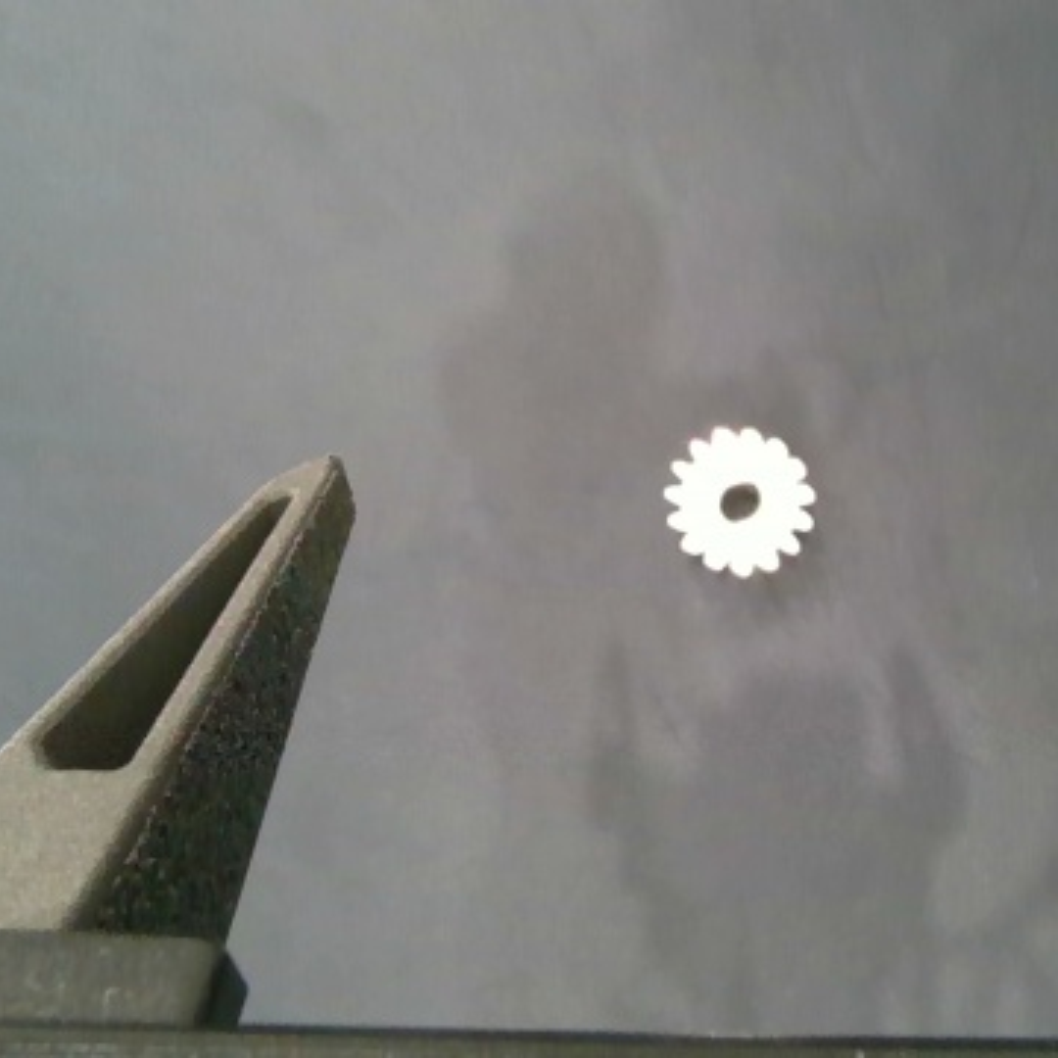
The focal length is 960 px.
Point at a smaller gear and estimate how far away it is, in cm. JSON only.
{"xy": [742, 495], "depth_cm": 34.5}
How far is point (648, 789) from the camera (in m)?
0.357
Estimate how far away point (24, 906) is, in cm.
6.5
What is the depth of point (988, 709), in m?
0.346
